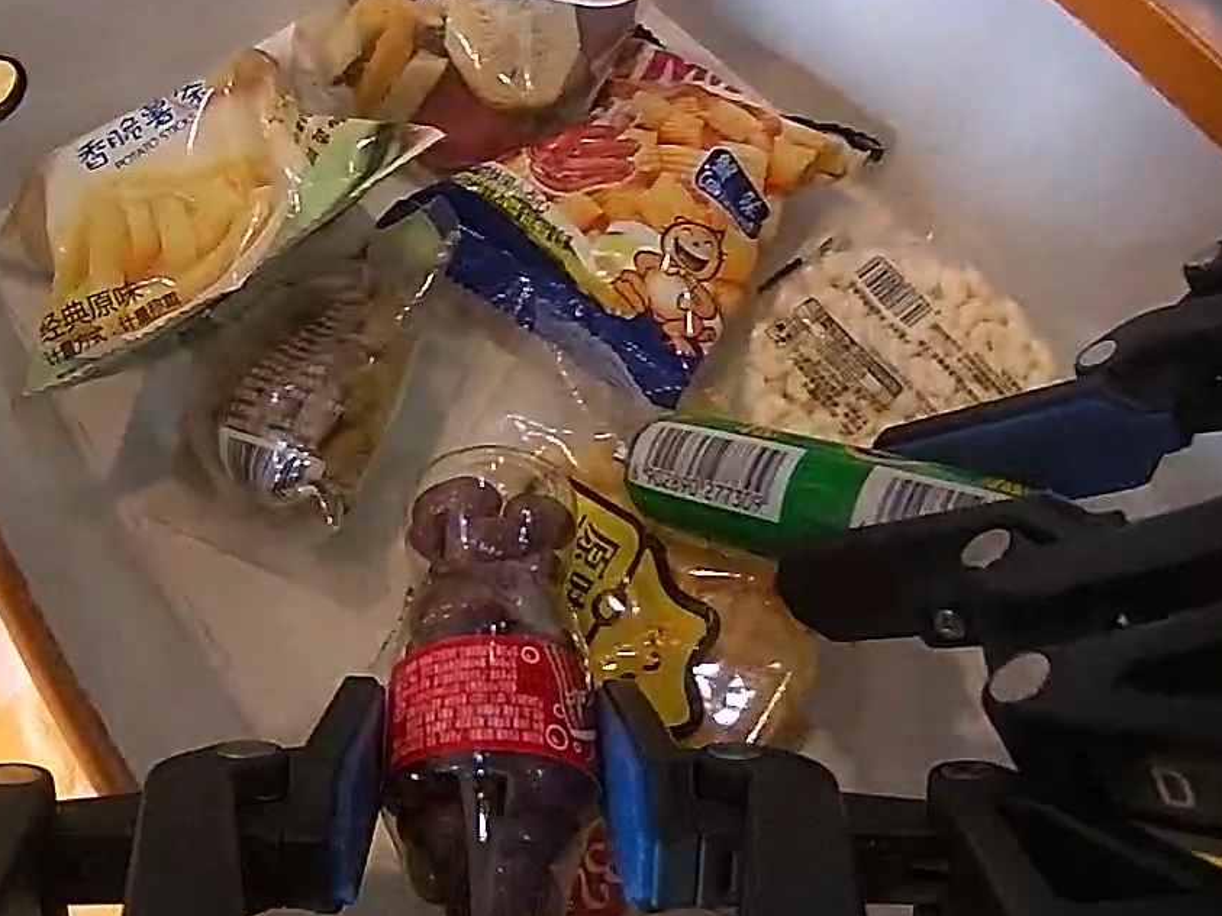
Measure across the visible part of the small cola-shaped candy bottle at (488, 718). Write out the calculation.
Real span ≈ 2.5 cm
Endpoints: (388, 725), (589, 712)
Span in the image = √((589 − 388)² + (725 − 712)²) = 201 px
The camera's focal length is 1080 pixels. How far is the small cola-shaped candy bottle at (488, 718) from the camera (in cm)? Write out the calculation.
Distance from the camera = focal length × real span ÷ span in the image = 1080 × 2.5 ÷ 201 = 13.4 cm
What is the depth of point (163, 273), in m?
0.204
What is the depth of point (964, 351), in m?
0.220
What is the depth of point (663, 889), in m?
0.103
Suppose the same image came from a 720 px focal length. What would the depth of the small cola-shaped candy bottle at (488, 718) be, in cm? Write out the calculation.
Distance from the camera = focal length × real span ÷ span in the image = 720 × 2.5 ÷ 201 = 9.0 cm
